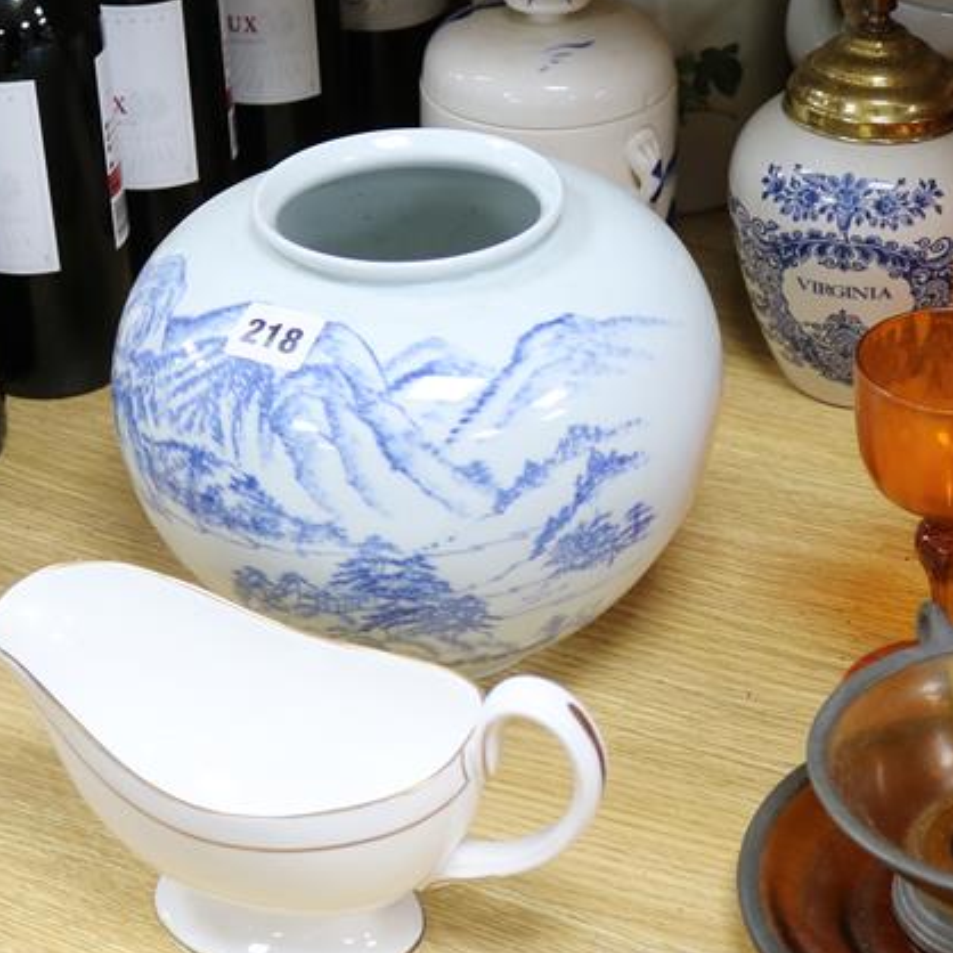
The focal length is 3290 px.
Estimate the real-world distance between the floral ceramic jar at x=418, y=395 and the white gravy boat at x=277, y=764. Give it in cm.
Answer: Best guess: 13.9 cm.
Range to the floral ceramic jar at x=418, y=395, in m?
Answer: The camera is 1.171 m from the floral ceramic jar at x=418, y=395.
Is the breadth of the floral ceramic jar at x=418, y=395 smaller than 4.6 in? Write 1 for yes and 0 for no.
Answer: 0
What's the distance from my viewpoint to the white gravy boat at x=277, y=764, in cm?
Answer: The depth is 115.5 cm.
